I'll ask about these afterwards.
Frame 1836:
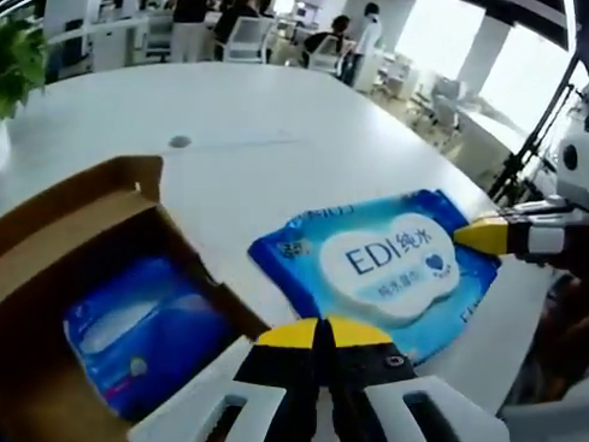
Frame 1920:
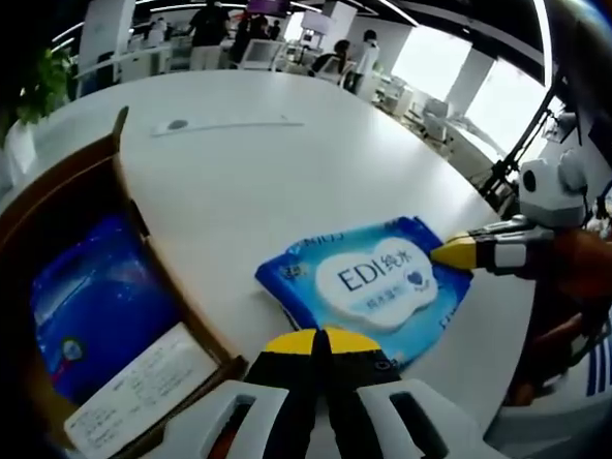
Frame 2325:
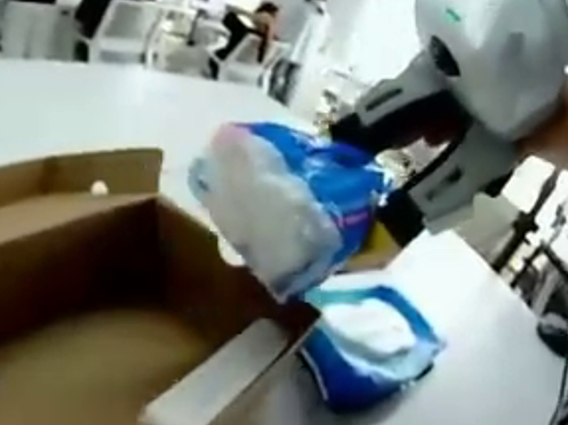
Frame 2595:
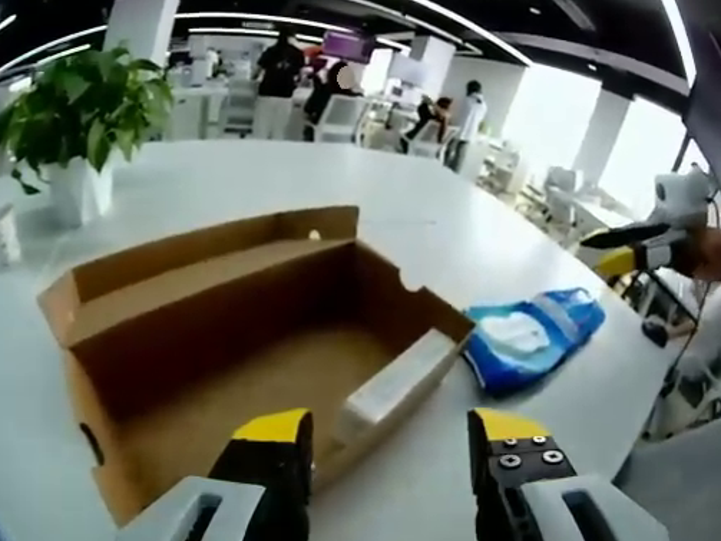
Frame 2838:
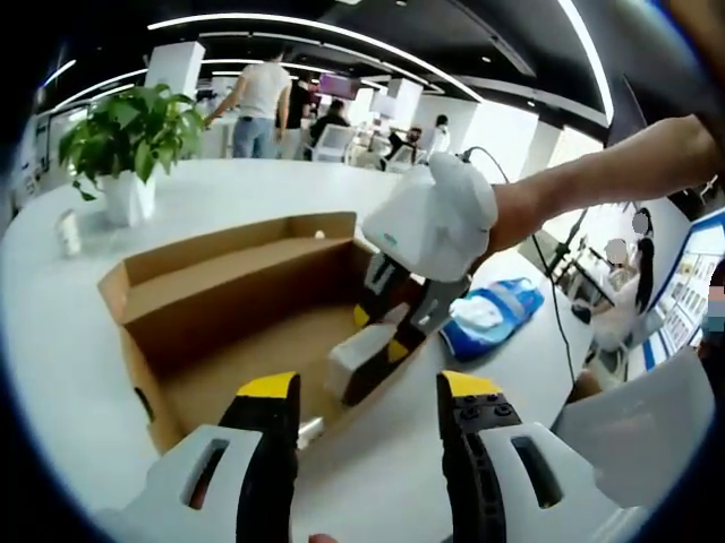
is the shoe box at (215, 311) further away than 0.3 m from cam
no
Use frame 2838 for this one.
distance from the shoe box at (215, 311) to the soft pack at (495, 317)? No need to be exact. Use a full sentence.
The Euclidean distance from the shoe box at (215, 311) to the soft pack at (495, 317) measures 0.4 m.
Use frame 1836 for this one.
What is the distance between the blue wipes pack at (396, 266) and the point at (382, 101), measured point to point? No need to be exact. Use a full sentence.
The vector from the blue wipes pack at (396, 266) to the point at (382, 101) has a length of 4.3 m.
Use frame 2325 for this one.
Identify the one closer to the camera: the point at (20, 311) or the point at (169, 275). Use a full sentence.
Of the point at (169, 275) and the point at (20, 311), the one nearer the lens is the point at (20, 311).
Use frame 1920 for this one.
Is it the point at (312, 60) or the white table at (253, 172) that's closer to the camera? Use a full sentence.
Between the point at (312, 60) and the white table at (253, 172), the one more in the foreground is the white table at (253, 172).
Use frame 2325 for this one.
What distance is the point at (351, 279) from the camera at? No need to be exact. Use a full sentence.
The distance between the camera and the point at (351, 279) comes out to 0.5 m.
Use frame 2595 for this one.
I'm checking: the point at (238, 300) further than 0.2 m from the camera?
yes
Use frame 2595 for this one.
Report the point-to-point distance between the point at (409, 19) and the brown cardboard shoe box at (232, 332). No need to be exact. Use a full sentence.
The point at (409, 19) and the brown cardboard shoe box at (232, 332) sit about 6.3 m from each other.
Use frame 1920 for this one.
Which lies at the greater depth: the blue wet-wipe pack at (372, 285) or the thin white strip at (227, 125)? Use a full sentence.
Between the blue wet-wipe pack at (372, 285) and the thin white strip at (227, 125), the one lying at greater depth is the thin white strip.
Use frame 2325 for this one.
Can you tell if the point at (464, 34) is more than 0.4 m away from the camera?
no
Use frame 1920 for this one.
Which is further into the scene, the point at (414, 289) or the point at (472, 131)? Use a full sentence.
Between the point at (414, 289) and the point at (472, 131), the one lying at greater depth is the point at (472, 131).
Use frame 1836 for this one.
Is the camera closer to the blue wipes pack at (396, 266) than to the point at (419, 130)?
yes
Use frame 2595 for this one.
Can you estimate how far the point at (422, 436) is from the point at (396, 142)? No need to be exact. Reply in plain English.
Straight-line distance, the point at (396, 142) to the point at (422, 436): 3.5 m.
